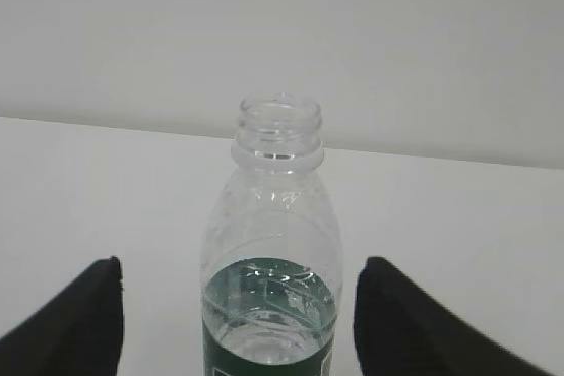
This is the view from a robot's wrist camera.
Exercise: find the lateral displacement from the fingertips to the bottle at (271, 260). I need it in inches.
Roughly 0.5 in to the right for the bottle at (271, 260).

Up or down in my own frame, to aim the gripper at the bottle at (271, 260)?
In the end effector's frame, the vertical direction toward the bottle at (271, 260) is down.

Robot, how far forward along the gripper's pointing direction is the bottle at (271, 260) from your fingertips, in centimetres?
5.1 cm from the fingertips.

